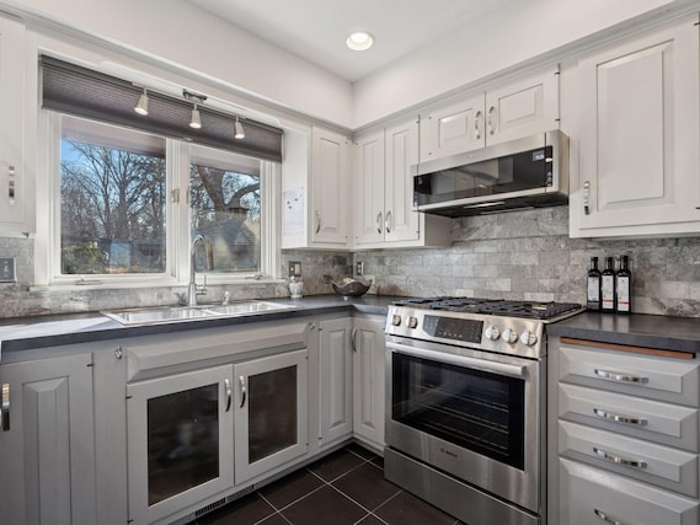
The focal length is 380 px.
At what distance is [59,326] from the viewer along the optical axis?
5.06 ft

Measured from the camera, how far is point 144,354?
159 centimetres

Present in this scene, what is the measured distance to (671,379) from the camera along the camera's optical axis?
1.35 m

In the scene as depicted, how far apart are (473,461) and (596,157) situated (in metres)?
1.57

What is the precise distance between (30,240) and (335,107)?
2.06 meters

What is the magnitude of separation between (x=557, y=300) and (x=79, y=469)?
96.1 inches

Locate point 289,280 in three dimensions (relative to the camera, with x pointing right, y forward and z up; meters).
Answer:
(-0.47, 2.92, -0.14)

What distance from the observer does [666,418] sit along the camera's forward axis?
1.36 metres

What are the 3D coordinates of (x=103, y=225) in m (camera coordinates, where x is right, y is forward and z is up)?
(-1.43, 2.16, 0.21)

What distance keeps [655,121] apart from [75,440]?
272 cm

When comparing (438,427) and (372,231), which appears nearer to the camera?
(438,427)

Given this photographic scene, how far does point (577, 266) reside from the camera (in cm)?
213

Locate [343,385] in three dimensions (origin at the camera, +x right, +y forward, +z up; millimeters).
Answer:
(-41, 2414, -789)

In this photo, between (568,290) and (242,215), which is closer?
(568,290)

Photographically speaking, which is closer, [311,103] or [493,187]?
[493,187]

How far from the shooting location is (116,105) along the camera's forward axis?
207 centimetres

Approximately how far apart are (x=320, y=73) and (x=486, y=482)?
8.92ft

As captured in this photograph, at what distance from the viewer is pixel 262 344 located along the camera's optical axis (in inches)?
78.3

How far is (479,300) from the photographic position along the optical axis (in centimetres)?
241

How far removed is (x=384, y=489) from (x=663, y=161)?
2095mm

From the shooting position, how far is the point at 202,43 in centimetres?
208
